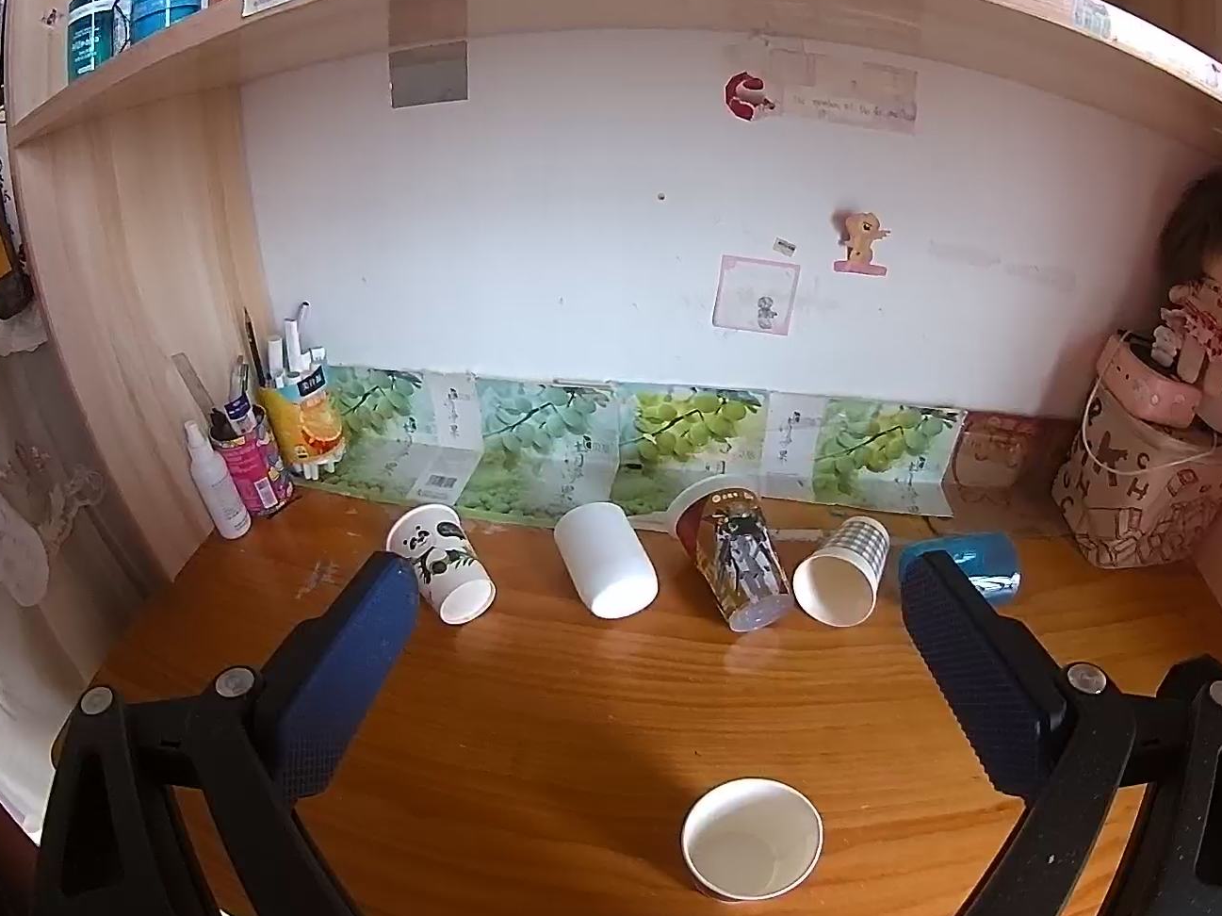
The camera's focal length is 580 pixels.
<question>If someone dragged the white paper cup @ (752, 837) to the plain white cup @ (606, 559), would that drag bring the object closer to the camera or farther from it?</question>
<answer>farther</answer>
<question>Does the width of the plain white cup @ (606, 559) exceed 3cm?</question>
<answer>yes</answer>
<question>The panda cup @ (443, 564) is the target. Which way does the checked cup @ (843, 571) have to move in the image to reach it, right or left?</question>
<answer>left</answer>
<question>The white paper cup @ (752, 837) is the goal: which vertical direction on screen gets the dark printed cup @ (738, 562) there?</question>
<answer>down</answer>
<question>As the camera sees it, how much left or right, up or down, and forward or back does the dark printed cup @ (738, 562) need to travel to get to the checked cup @ (843, 571)? Give it in cm. Positive means right and up and forward.</question>
<answer>(9.0, -1.5, 0.8)</answer>
